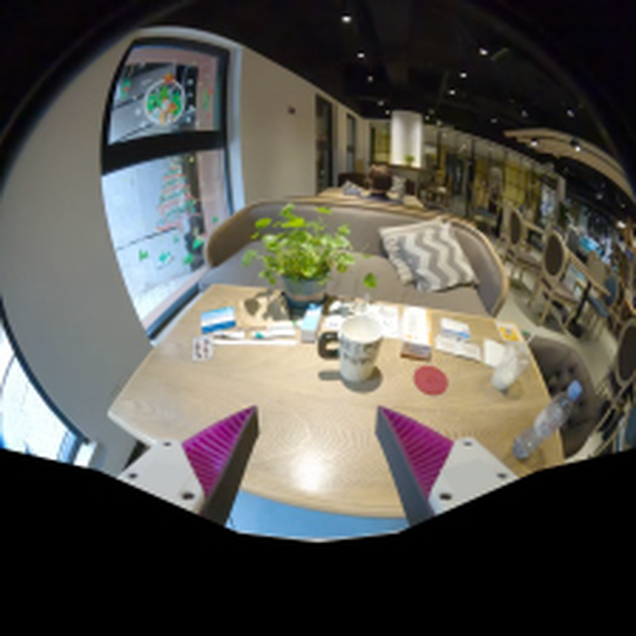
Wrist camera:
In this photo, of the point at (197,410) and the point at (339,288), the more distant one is the point at (339,288).
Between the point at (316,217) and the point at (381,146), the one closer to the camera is the point at (316,217).
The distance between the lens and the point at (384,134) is 4.94 meters.
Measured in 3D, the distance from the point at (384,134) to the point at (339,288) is 6.05 meters.
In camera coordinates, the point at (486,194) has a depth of 4.51 meters.
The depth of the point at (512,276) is 2.57 meters.
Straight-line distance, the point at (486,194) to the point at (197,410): 6.82 meters.
